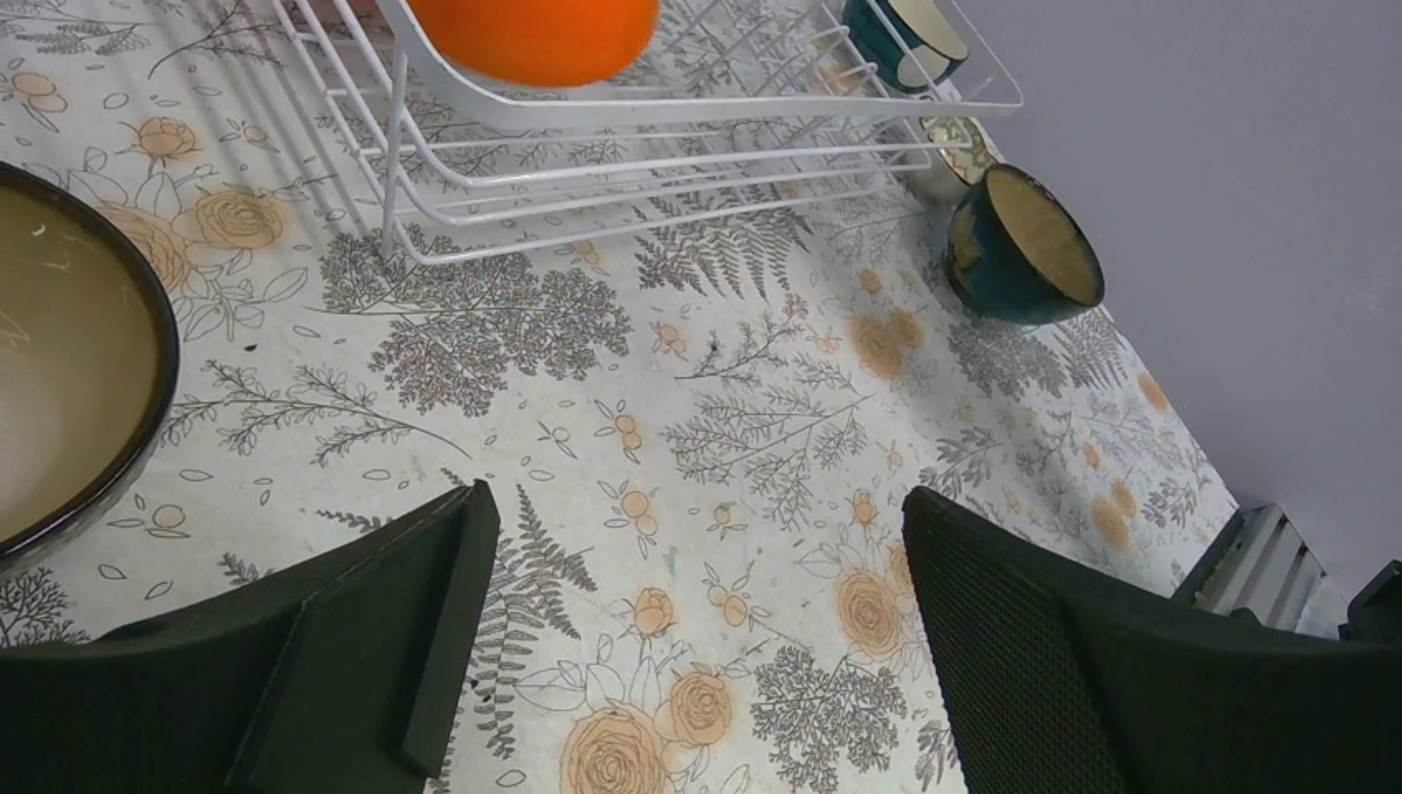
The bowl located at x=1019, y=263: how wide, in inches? Edge to edge, the bowl located at x=1019, y=263 spans 4.2 inches.
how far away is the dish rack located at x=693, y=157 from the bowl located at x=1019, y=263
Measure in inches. The straight-line distance between the bowl located at x=1019, y=263 and the dish rack located at x=693, y=157 is 8.8 inches.
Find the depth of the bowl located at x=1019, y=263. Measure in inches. The depth of the bowl located at x=1019, y=263 is 18.2 inches.
